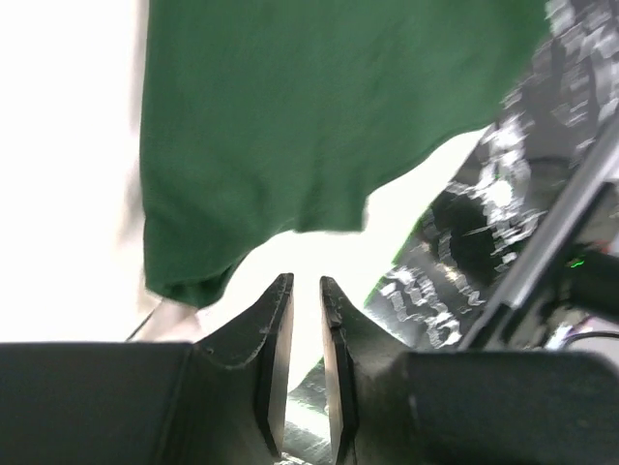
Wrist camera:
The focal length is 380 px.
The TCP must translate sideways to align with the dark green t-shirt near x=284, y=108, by 1.0 centimeters left.
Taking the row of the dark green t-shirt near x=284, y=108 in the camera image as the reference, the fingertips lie below it.
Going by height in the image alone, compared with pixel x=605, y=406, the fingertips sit higher.
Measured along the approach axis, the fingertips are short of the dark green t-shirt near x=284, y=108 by 7.0 centimeters.
